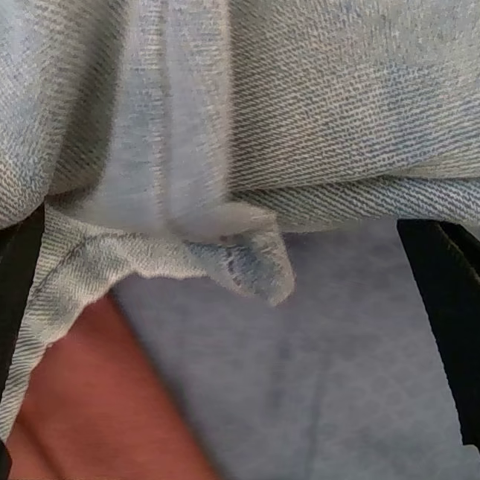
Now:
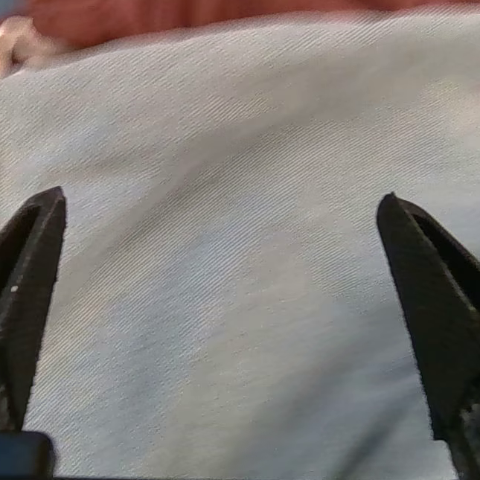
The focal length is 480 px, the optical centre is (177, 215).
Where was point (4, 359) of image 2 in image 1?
on the gripper
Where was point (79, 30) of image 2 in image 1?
out of view
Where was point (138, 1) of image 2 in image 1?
out of view
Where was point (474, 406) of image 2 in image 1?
on the gripper
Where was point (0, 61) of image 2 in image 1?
out of view
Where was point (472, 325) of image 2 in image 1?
on the gripper
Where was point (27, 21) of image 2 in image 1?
out of view
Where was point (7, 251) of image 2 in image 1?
on the gripper
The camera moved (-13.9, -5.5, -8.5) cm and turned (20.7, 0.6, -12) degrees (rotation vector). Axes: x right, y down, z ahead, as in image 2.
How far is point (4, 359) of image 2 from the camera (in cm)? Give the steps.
In image 1: it moves with the camera, so can't triangulate
Depth by eye ≈ 7.5 cm
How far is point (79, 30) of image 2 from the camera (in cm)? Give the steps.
In image 1: out of view, so can't triangulate
Depth by eye ≈ 18.9 cm
